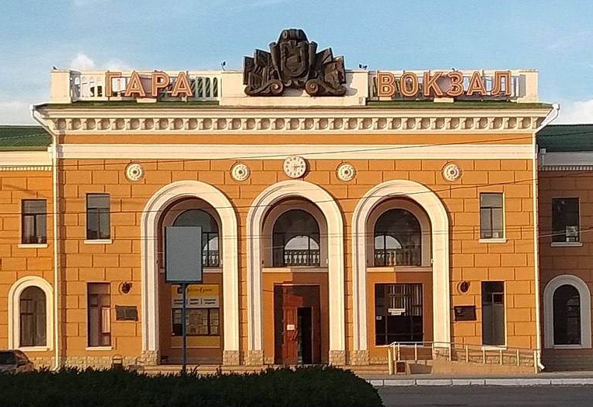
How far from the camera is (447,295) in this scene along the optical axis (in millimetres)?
32368

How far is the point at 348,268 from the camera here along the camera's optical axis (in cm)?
3253

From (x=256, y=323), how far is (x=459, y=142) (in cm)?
842

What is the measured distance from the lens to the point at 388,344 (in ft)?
110

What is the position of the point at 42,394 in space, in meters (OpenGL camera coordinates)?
(-2.85, -2.13, -11.72)

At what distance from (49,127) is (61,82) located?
147 cm

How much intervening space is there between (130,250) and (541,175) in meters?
13.6

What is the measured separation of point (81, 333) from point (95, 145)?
5757 mm

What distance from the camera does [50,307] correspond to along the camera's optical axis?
3293 cm

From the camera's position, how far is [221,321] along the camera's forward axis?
112ft

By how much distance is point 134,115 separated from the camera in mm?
31866

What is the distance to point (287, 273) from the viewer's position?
3400cm

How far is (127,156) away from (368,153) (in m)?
7.43

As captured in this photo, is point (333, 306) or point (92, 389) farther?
point (333, 306)

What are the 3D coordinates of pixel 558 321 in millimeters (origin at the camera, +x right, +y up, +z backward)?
(8681, -3890, -34677)

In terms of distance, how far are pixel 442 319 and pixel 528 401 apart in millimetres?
10428

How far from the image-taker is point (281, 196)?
106ft

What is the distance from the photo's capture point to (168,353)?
3387cm

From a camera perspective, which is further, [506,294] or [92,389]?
[506,294]

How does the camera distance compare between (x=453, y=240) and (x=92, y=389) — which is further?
(x=453, y=240)

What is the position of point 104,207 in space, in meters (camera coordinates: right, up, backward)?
(-5.93, -0.12, -32.35)
